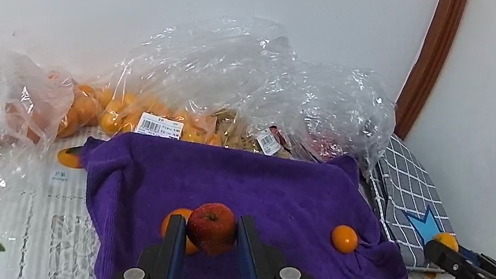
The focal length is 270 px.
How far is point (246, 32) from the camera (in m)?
0.310
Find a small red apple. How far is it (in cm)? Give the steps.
Location: (210, 222)
Endpoints: (211, 203), (211, 254)
Apparent span = 254 − 203 = 51 px
Real span ≈ 2.3 cm
Distance from the camera = focal length × real span / apparent span = 270 × 2.3 / 51 = 12.2 cm
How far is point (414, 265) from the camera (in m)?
0.286
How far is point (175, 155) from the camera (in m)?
0.315
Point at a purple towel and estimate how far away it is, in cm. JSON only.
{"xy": [139, 177], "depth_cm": 29.0}
